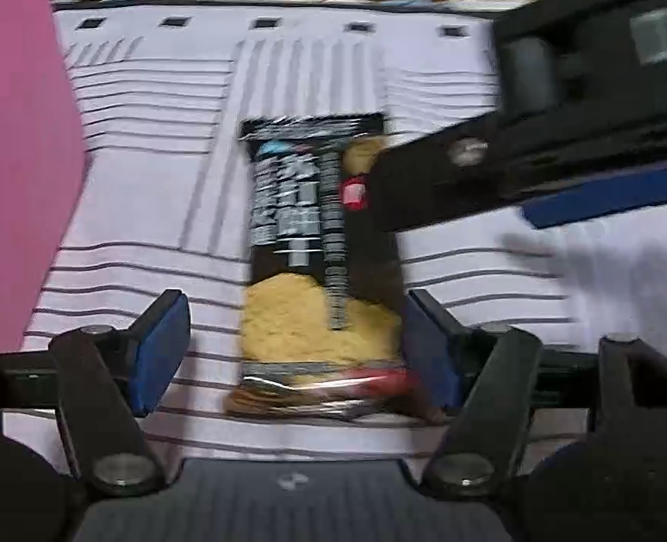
Pick the nearer of the spot at pixel (122,177) and the spot at pixel (139,52).
spot at pixel (122,177)
How far into the scene is the spot at pixel (256,501), counting from the camera, in m? Digits only.
0.060
Can you tell if the spot at pixel (208,495) is closer to the camera than the spot at pixel (370,232)?
Yes
Tell me how far into the scene the spot at pixel (77,363) sits, measured from the camera. Give it in m. Digits only.
0.092
What's the distance to the spot at pixel (68,294) from the camera position, in m? Digits only.
0.189
Checking: how far is the spot at pixel (208,495) from the spot at pixel (122,177), in m? Digits only.
0.191
